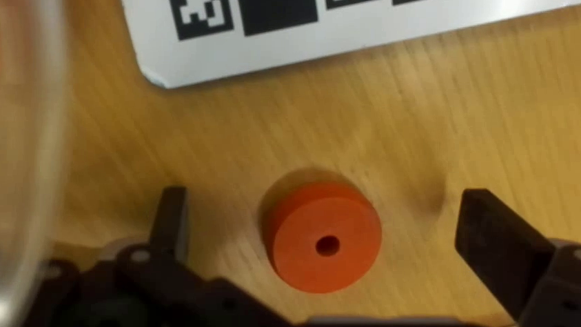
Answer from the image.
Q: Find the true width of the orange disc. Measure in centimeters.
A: 3.7 cm
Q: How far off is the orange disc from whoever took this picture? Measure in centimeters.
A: 16.2 cm
